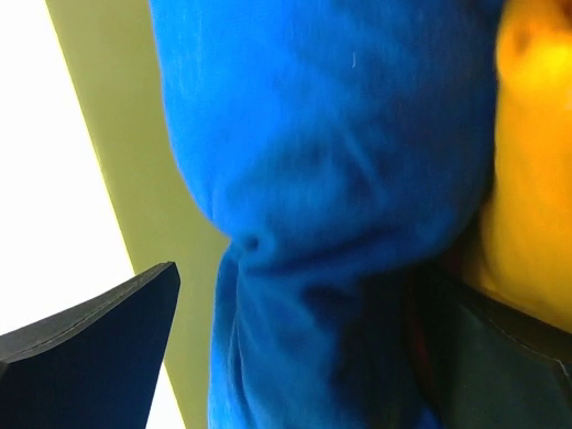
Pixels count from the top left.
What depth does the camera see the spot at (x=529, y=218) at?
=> Approx. 74 millimeters.
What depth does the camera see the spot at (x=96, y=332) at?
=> Approx. 96 millimeters.
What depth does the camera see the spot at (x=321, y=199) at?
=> Approx. 84 millimeters.
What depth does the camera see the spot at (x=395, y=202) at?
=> Approx. 83 millimeters.
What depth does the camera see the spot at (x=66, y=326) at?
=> Approx. 92 millimeters.
